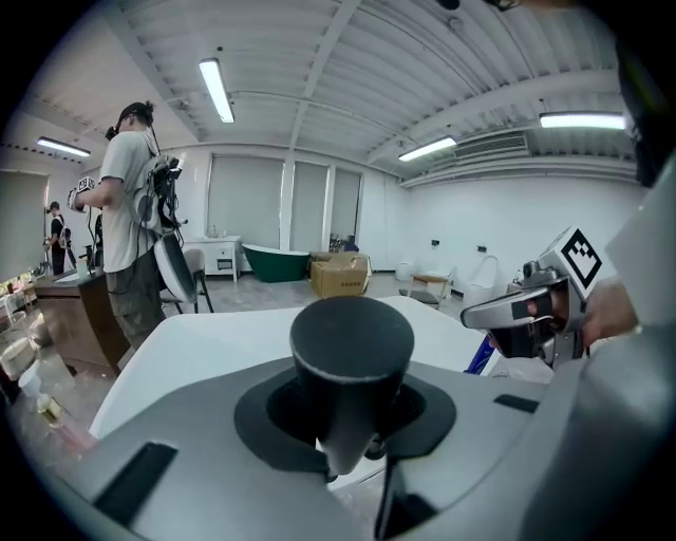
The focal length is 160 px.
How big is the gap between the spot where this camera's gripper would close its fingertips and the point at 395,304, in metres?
0.995

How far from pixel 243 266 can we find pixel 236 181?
180.2 centimetres

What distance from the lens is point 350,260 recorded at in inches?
96.02

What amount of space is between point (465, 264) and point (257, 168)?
15.550 feet

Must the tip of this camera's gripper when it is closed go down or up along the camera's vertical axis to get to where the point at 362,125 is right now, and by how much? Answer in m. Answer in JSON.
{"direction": "up", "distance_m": 2.549}

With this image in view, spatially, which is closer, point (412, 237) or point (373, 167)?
point (373, 167)

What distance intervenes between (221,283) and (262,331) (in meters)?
2.475

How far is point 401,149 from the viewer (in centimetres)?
260.8

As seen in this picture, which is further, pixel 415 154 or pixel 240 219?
pixel 240 219

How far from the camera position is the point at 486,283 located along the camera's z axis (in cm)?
240.4

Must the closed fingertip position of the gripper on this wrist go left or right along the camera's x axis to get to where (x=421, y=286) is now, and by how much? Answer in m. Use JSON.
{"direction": "right", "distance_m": 0.996}

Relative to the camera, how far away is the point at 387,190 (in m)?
3.826

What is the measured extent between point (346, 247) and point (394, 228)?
5.258 ft

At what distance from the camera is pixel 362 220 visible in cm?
380.7

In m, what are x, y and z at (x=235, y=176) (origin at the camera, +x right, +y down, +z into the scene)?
(-2.162, -1.977, 2.664)

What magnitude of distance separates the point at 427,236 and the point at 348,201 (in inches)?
83.66

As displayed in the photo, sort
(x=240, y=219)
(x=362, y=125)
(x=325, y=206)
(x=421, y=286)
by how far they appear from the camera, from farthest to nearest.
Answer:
(x=325, y=206)
(x=240, y=219)
(x=362, y=125)
(x=421, y=286)

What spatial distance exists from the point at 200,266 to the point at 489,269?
420.1 centimetres

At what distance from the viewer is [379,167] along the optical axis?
3315 millimetres

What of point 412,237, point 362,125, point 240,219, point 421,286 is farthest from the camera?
point 412,237

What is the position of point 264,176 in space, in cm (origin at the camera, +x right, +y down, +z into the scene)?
(-158.3, -201.4, 288.9)

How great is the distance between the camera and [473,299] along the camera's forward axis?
2116 millimetres

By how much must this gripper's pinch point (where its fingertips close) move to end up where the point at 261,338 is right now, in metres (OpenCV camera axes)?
(-0.389, 0.266, 0.590)

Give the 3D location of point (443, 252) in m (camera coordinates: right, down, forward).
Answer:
(2.334, -0.472, 3.257)

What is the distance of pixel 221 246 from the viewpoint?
241.9cm

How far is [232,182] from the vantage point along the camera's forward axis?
2677 mm

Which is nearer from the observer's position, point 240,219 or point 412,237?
point 240,219
